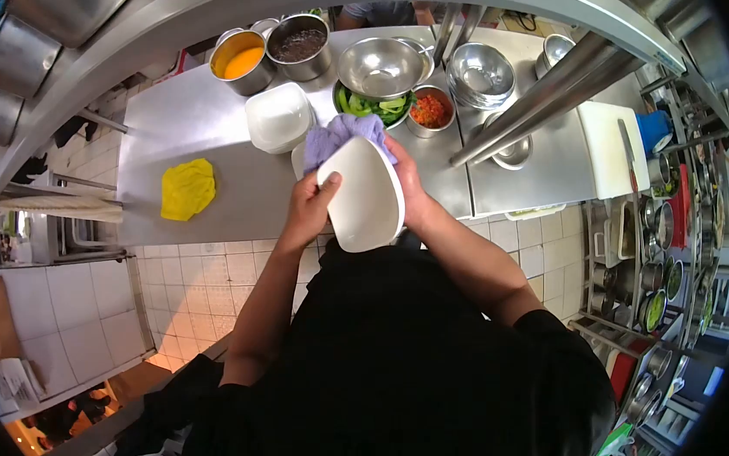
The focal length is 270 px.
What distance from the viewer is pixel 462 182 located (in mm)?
657

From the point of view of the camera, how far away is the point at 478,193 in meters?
0.648

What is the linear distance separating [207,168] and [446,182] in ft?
2.166

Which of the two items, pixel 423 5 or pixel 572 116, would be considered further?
pixel 423 5

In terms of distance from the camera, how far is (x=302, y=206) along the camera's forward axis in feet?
1.341

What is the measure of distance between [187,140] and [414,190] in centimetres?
69.5

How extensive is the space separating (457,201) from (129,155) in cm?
107.1

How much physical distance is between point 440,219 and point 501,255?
0.388 ft

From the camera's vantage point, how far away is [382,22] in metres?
0.983

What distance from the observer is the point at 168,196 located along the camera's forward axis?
64.0cm

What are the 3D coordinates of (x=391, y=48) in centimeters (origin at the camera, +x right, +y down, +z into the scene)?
(5.9, -34.9, 43.9)

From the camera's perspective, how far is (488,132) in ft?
1.376

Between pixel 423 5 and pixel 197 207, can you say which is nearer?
pixel 197 207

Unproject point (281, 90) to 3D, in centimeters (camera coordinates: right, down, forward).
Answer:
(-19.1, -31.9, 54.2)

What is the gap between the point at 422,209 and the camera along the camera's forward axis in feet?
1.329

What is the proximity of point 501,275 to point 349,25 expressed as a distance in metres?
1.051

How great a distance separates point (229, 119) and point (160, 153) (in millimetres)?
265

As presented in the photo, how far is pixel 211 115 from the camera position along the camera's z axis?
659 mm

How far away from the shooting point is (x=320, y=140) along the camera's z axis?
0.408 m

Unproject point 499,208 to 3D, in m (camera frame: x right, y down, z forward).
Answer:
(0.367, -0.046, 0.660)
